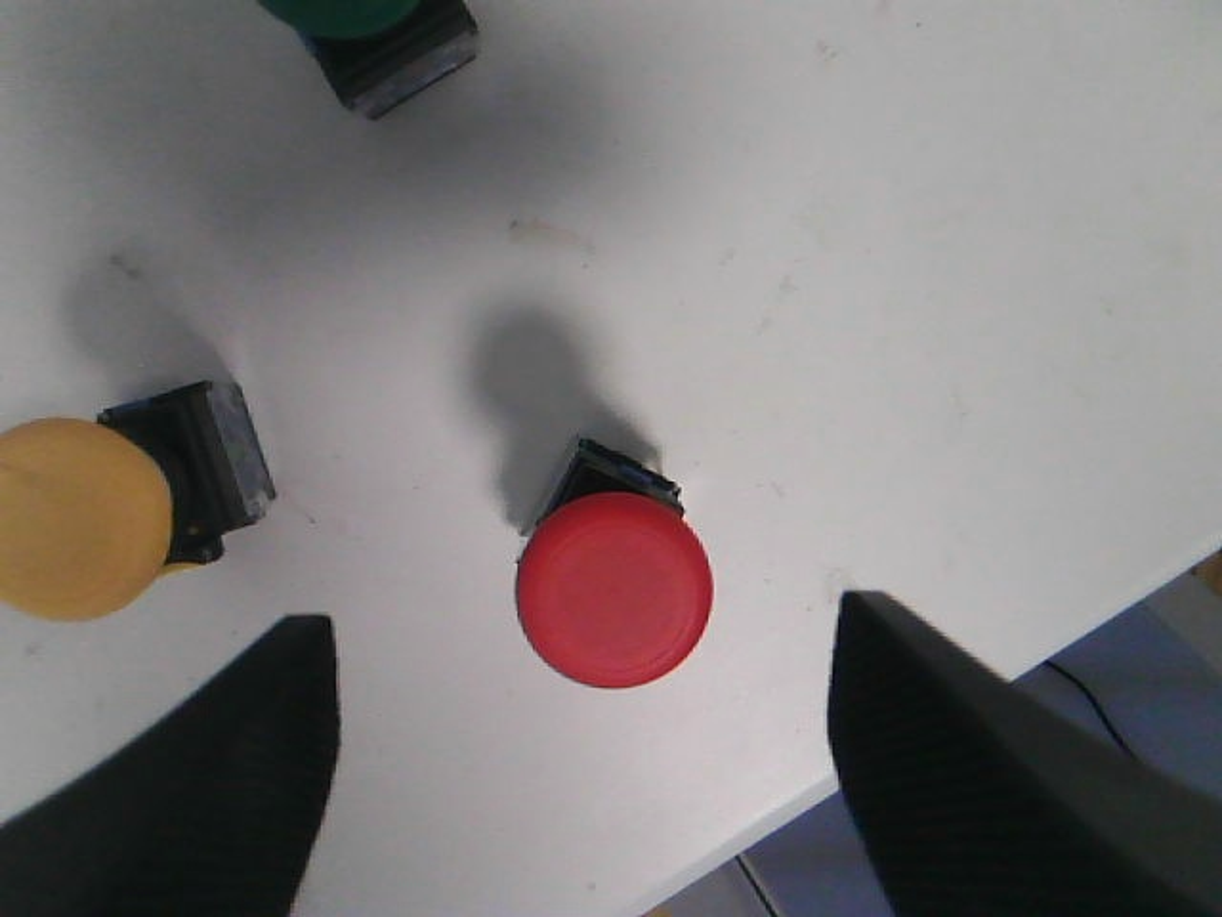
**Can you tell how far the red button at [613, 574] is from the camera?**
approximately 0.179 m

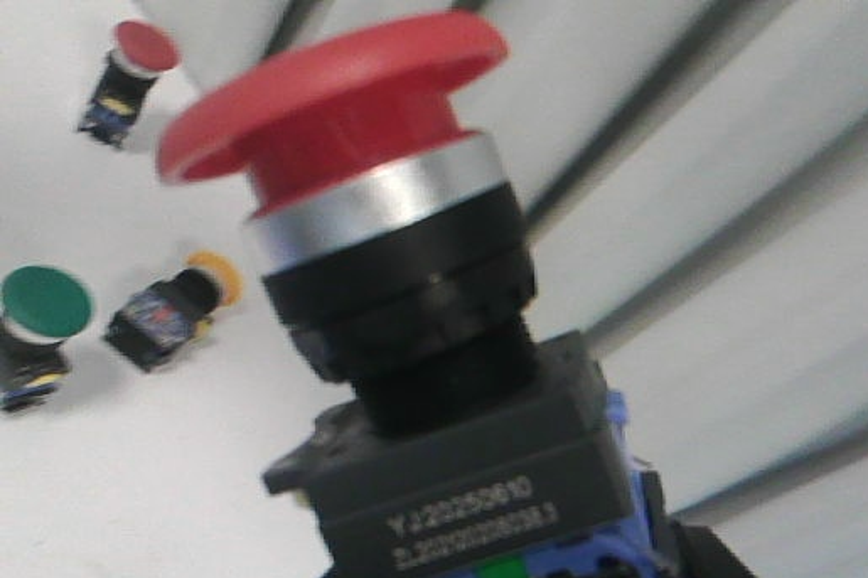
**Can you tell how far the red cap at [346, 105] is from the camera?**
approximately 0.079 m

